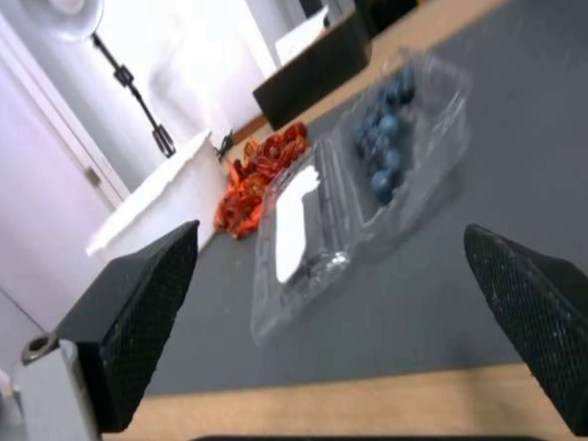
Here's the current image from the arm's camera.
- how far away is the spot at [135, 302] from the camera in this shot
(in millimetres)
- 81 millimetres
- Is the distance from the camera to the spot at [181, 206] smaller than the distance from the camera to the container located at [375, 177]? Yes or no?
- no
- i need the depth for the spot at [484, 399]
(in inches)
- 5.4 inches
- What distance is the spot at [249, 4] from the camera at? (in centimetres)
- 77.5 centimetres
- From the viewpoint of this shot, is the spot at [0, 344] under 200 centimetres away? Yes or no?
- yes
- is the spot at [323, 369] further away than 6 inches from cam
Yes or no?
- yes
